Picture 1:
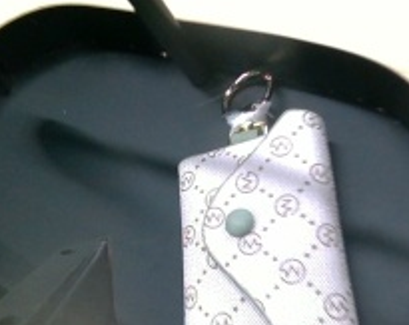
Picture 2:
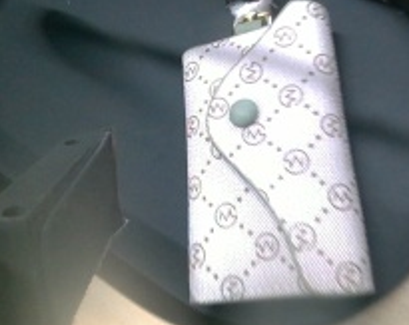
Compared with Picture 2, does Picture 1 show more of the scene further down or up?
up
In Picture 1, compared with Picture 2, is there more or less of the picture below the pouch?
less
